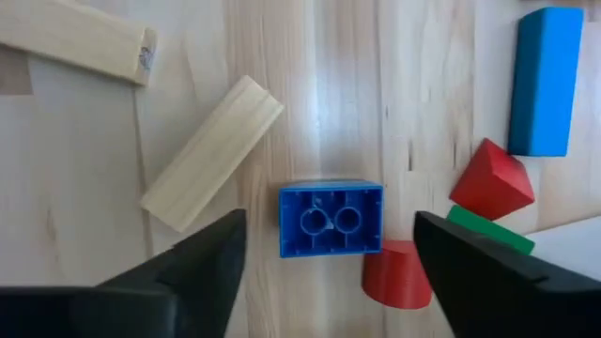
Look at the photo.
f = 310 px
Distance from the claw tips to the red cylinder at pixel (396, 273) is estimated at 6 cm.
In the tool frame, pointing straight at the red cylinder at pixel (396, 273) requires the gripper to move down.
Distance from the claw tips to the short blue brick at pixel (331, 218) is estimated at 3 cm.
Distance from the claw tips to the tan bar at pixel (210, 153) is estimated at 7 cm.
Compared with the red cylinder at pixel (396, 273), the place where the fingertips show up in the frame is higher.
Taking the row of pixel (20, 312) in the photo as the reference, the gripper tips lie above it.
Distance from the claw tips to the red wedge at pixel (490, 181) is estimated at 10 cm.
